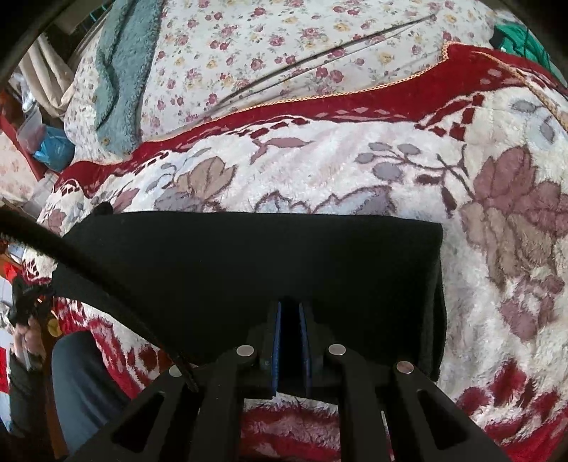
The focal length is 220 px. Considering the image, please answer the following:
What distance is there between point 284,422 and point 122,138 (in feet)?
2.301

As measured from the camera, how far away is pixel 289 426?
11.0 cm

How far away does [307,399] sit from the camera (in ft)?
0.379

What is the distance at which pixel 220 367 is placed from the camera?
6.7 centimetres

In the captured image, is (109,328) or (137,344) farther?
(109,328)

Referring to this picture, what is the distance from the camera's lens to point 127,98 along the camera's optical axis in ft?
1.131

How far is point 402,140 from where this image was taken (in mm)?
197

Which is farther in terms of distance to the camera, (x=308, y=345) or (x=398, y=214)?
(x=398, y=214)

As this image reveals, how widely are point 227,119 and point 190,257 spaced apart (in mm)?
328

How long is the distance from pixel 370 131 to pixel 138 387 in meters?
0.375

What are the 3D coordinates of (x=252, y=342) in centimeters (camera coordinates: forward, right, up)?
(8.5, -1.4, -3.7)

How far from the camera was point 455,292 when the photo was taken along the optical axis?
115 millimetres

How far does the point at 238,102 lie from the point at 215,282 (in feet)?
1.267

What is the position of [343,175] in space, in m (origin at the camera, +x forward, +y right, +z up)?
(0.181, 0.052, 0.067)

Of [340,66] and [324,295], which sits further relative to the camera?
[340,66]

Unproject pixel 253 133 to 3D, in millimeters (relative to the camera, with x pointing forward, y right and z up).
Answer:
(268, -44, 164)

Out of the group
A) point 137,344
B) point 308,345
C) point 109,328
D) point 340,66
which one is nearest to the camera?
point 308,345

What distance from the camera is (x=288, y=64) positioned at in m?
0.279

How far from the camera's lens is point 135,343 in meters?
0.166

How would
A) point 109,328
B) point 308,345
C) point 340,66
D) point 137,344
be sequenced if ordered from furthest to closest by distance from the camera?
point 340,66
point 109,328
point 137,344
point 308,345

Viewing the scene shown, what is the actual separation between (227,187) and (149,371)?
0.196m

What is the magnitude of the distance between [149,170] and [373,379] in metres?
0.427

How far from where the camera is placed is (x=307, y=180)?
0.619 ft
